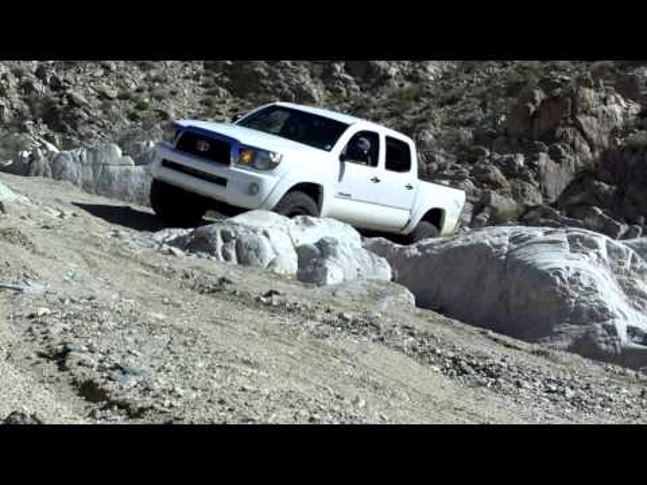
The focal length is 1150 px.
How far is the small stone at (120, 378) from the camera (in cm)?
601.0
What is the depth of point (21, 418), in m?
4.797
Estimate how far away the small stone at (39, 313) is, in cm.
757.8
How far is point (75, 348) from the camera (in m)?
6.574
